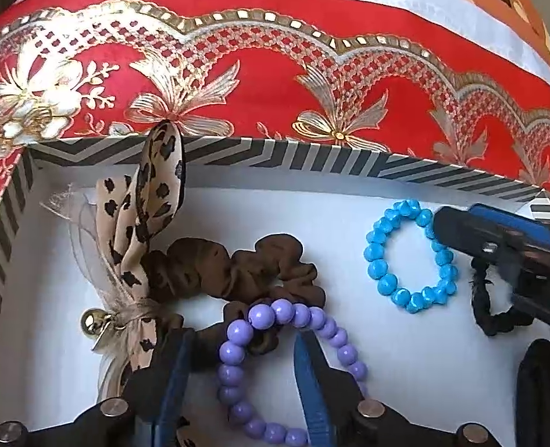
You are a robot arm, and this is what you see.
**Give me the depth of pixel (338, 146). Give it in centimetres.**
17.0 cm

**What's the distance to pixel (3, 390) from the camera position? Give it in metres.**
0.100 m

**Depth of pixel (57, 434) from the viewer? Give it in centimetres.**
6.3 cm

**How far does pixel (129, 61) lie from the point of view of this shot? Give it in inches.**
8.1 in

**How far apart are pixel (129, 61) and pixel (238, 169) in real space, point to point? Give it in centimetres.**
11.6 cm

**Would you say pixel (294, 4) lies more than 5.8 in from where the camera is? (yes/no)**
yes

